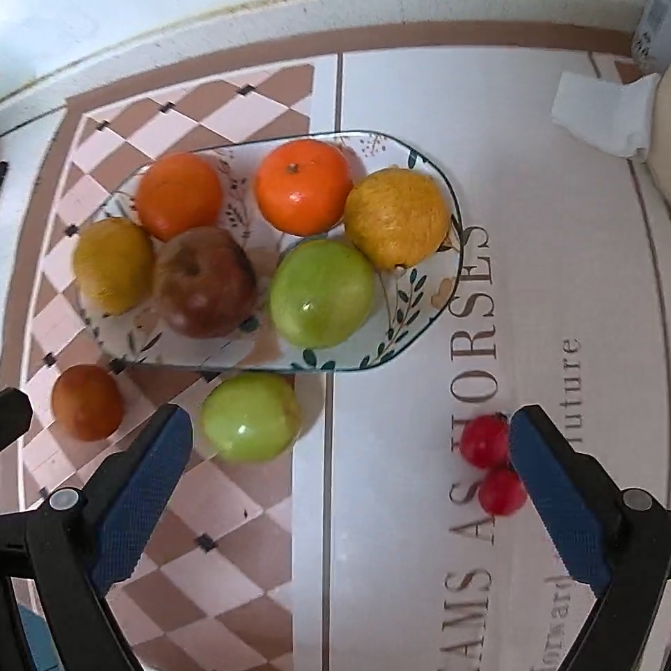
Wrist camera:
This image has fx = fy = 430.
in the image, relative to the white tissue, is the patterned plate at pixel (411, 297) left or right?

left

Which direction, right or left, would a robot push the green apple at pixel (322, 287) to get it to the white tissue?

right

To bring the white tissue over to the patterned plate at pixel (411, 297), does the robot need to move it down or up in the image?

down

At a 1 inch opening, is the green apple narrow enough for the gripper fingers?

no

